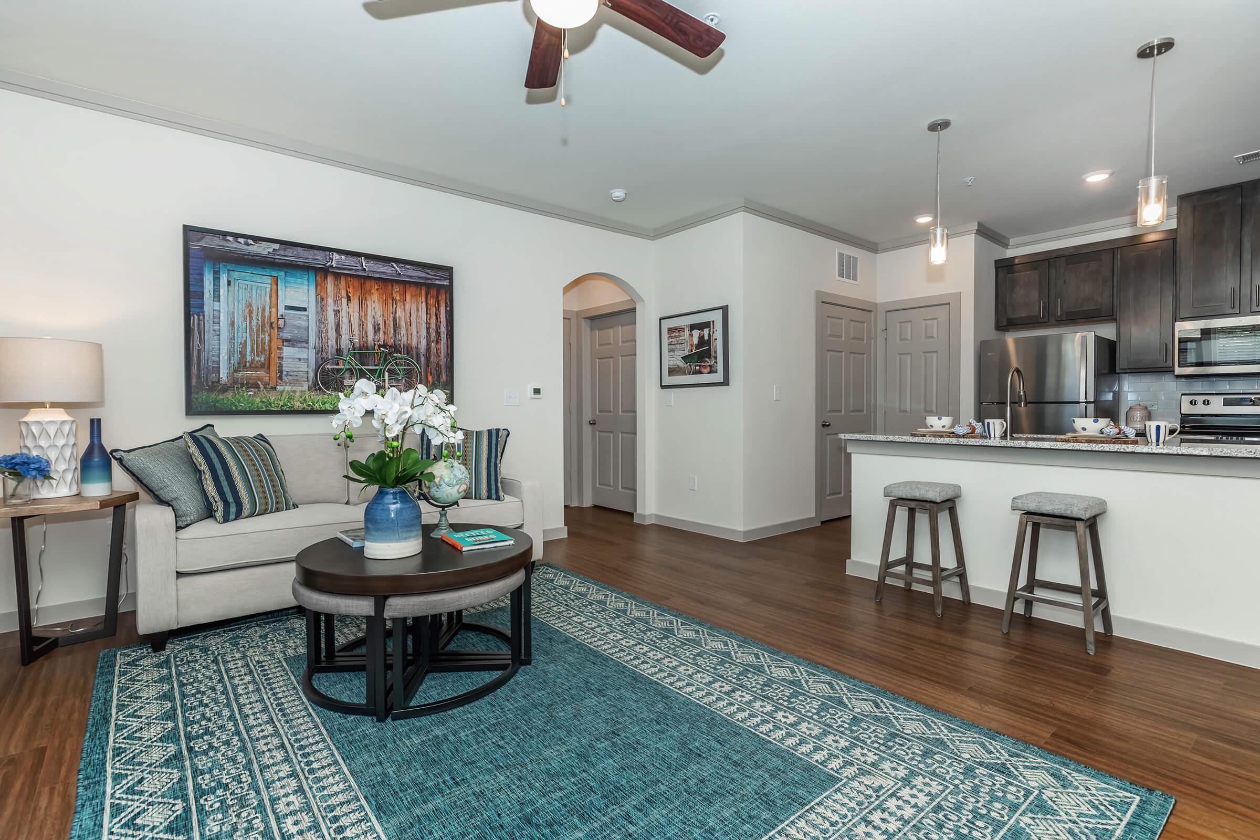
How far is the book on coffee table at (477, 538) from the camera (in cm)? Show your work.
Edge pixels: (444, 542), (509, 536)
Actual size ≈ 26.3 cm
Size in pixels = sqrt((509 - 444)^2 + (542 - 536)^2) = 65 px
Focal length ≈ 620 px
Distance from the camera = focal length * actual size / size in pixels = 620 * 26.3 / 65 = 250.9 cm
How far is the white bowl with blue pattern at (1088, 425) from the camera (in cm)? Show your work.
Edge pixels: (1071, 422), (1110, 422)
Actual size ≈ 20.8 cm
Size in pixels = 1110 - 1071 = 39 px
Distance from the camera = focal length * actual size / size in pixels = 620 * 20.8 / 39 = 330.7 cm
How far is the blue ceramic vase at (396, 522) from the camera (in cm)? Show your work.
Edge pixels: (393, 488), (393, 559)
Actual size ≈ 26.1 cm
Size in pixels = 559 - 488 = 71 px
Distance from the camera = focal length * actual size / size in pixels = 620 * 26.1 / 71 = 227.9 cm
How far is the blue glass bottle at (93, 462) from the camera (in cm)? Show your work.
Edge pixels: (94, 418), (96, 496)
Actual size ≈ 35.3 cm
Size in pixels = sqrt((96 - 94)^2 + (496 - 418)^2) = 78 px
Distance from the camera = focal length * actual size / size in pixels = 620 * 35.3 / 78 = 280.6 cm
